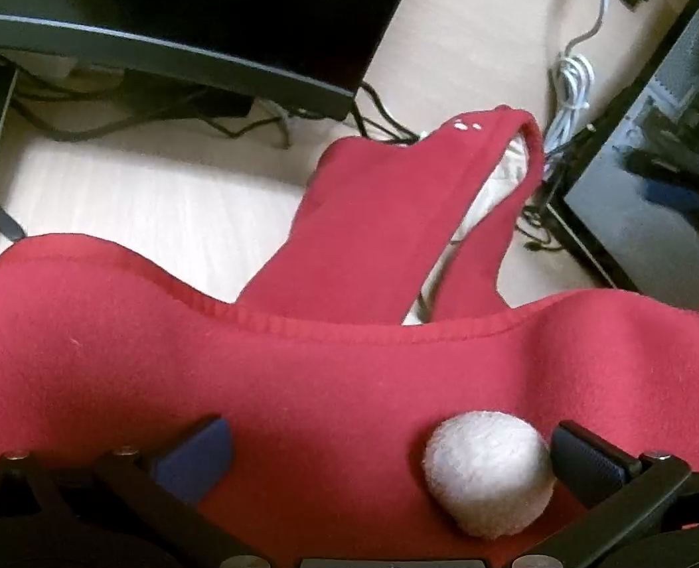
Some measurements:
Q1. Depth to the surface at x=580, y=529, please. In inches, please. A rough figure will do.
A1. roughly 3 inches

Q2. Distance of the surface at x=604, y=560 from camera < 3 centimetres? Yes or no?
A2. no

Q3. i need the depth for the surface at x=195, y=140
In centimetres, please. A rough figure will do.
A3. roughly 38 centimetres

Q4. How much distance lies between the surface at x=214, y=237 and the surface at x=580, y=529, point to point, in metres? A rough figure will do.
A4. roughly 0.27 metres

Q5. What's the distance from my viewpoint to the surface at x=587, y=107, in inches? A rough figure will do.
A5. roughly 23 inches

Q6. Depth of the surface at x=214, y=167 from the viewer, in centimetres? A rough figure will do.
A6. roughly 36 centimetres

